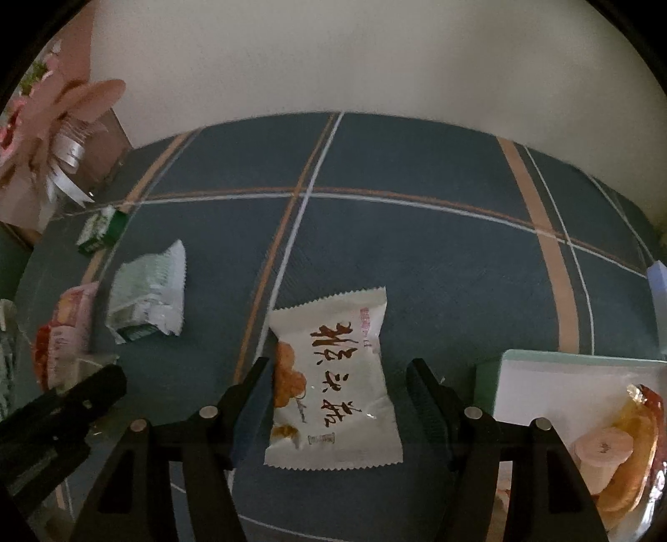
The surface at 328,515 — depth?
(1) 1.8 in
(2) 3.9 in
2
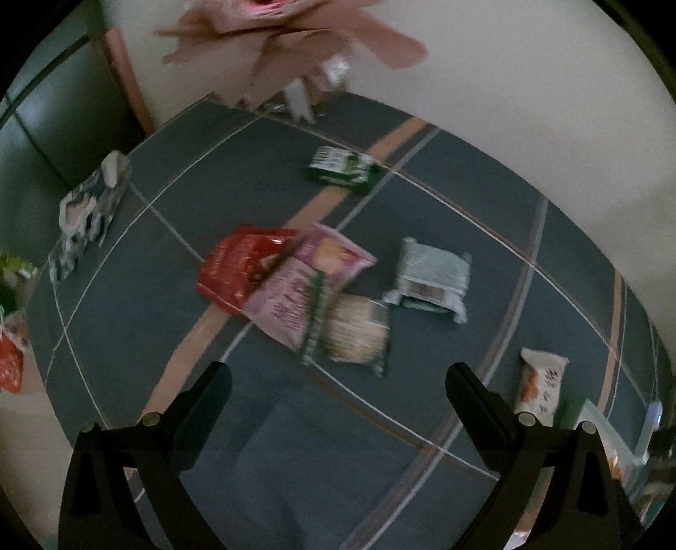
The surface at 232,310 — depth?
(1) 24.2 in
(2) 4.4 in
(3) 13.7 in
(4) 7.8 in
4
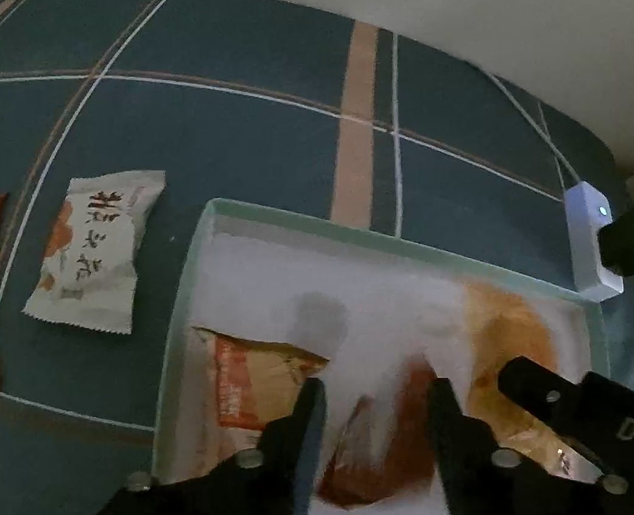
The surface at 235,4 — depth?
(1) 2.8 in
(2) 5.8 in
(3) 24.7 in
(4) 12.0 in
4
